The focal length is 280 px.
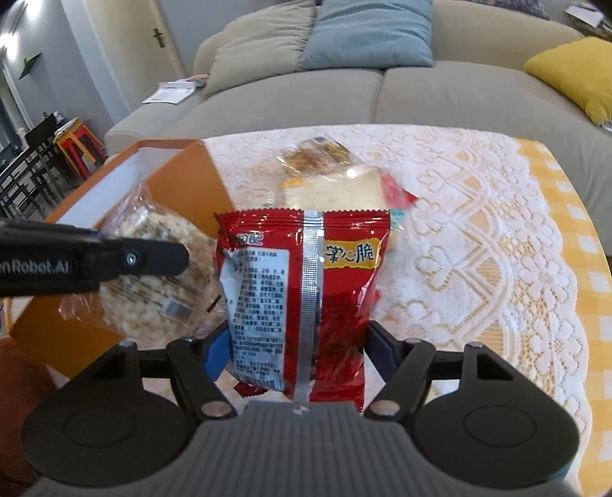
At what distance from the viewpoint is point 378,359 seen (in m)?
0.103

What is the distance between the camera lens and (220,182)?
31.1cm

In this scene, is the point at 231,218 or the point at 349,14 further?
the point at 349,14

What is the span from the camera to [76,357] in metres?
0.216

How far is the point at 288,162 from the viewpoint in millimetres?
371

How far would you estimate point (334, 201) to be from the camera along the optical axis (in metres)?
0.280

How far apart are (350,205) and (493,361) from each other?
0.220 m

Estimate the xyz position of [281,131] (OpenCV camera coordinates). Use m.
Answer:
(-0.039, -0.246, 0.517)

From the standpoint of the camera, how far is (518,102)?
0.425 meters

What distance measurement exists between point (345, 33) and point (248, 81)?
0.391 meters

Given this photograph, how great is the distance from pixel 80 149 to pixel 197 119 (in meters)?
2.091

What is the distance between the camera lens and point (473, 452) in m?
0.038

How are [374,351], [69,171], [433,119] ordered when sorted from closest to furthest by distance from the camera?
[374,351] < [433,119] < [69,171]

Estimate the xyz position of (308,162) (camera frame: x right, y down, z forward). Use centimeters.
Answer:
(0.9, -12.3, 35.7)

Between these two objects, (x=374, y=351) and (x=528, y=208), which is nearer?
(x=374, y=351)

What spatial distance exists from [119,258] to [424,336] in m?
0.208

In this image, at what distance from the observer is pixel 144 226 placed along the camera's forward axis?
14.4 centimetres

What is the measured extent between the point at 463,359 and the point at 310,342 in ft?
0.202

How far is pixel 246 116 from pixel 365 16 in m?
0.578

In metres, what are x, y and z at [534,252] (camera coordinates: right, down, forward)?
(0.233, -0.005, 0.217)

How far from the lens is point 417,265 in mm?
246

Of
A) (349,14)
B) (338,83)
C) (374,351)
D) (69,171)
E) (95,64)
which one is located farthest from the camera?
(69,171)
